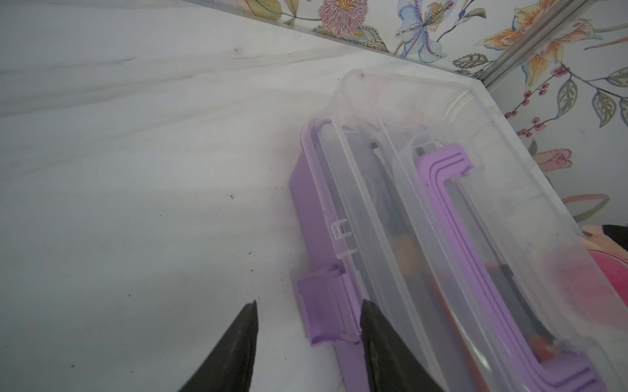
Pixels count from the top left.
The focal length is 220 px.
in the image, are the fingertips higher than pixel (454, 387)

Yes.

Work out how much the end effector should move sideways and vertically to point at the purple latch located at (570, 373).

11.7 cm right, then 2.5 cm down.

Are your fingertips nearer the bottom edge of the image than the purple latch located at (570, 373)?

No.

